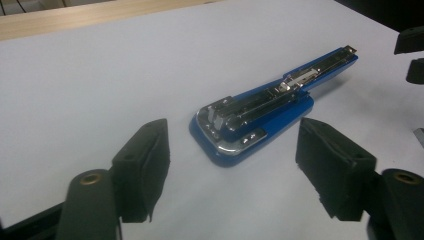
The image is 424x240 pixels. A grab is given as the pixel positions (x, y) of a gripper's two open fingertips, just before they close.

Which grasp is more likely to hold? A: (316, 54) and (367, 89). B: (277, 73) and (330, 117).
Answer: B

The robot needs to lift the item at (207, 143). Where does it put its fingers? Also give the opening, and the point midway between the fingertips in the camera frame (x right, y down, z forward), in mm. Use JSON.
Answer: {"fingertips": [[269, 84], [311, 121]], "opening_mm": 60, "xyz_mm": [81, -19, 229]}

